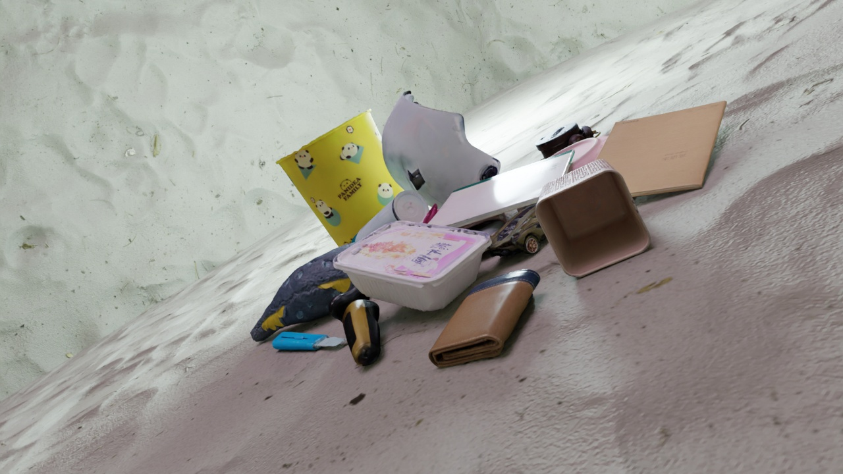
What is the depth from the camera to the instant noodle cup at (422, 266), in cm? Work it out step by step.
Opposite edges: (337, 256), (477, 276)
Actual size across the view ≈ 17.9 cm
Size in the image = √((477 − 337)² + (276 − 256)²) = 141 px
Focal length ≈ 600 px
Depth = focal length × actual size / size in the image = 600 × 17.9 / 141 = 76.2 cm
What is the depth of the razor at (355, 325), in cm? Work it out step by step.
Opposite edges: (342, 293), (376, 360)
Actual size across the view ≈ 9.4 cm
Size in the image = √((376 − 342)² + (360 − 293)²) = 75 px
Depth = focal length × actual size / size in the image = 600 × 9.4 / 75 = 75.2 cm
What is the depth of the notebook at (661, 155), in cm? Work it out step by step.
Opposite edges: (597, 158), (718, 134)
Actual size across the view ≈ 15.7 cm
Size in the image = √((718 − 597)² + (158 − 134)²) = 123 px
Depth = focal length × actual size / size in the image = 600 × 15.7 / 123 = 76.6 cm
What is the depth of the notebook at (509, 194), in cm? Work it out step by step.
Opposite edges: (430, 220), (569, 170)
Actual size across the view ≈ 21.3 cm
Size in the image = √((569 − 430)² + (220 − 170)²) = 148 px
Depth = focal length × actual size / size in the image = 600 × 21.3 / 148 = 86.4 cm
